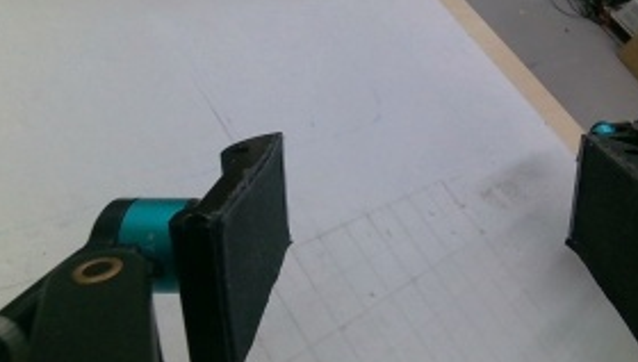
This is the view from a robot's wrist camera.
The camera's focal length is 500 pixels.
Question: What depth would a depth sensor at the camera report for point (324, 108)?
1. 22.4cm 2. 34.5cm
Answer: 2. 34.5cm

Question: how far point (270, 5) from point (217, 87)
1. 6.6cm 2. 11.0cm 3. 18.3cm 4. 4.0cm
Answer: 2. 11.0cm

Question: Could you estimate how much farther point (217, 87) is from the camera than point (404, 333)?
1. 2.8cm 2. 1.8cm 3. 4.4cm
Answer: 3. 4.4cm

